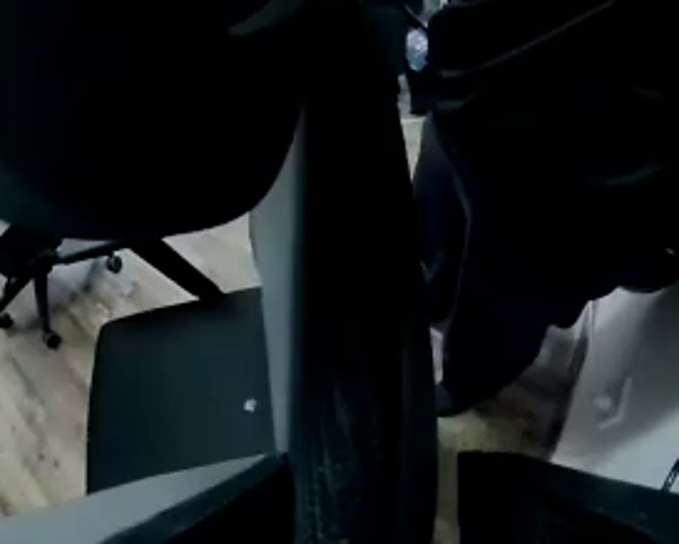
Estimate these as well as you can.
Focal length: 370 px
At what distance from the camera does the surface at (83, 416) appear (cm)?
Maybe 110.7cm.
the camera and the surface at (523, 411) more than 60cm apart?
Yes
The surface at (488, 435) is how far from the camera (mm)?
The camera is 901mm from the surface at (488, 435).
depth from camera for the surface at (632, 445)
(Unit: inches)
17.2in from the camera.
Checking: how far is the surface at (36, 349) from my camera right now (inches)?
50.5in, roughly.
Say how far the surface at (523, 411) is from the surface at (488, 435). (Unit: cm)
Estimated: 12.2cm.
